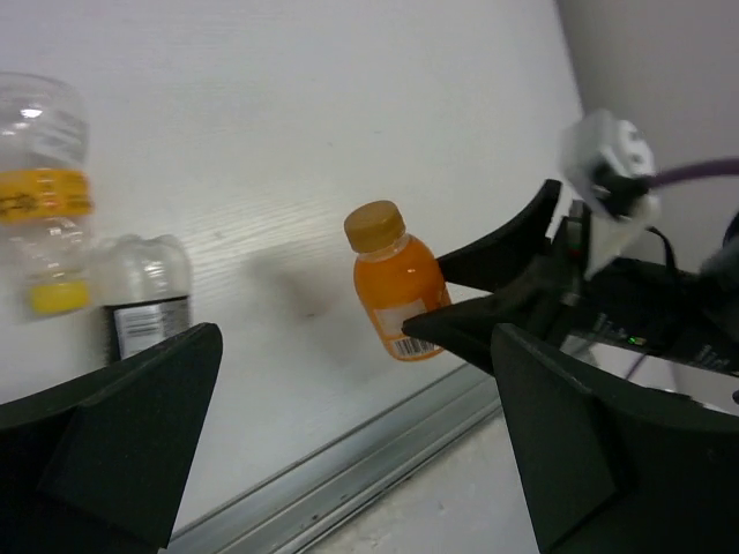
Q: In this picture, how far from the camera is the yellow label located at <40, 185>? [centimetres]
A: Approx. 26.9 cm
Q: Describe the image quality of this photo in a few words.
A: Soft and slightly blurry, with dull lighting
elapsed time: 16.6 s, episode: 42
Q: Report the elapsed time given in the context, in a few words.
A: 16.6 s
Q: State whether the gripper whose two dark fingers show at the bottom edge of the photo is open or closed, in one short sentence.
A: The gripper is open.
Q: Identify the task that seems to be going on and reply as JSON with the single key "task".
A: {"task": "handling bottles with robot grippers"}
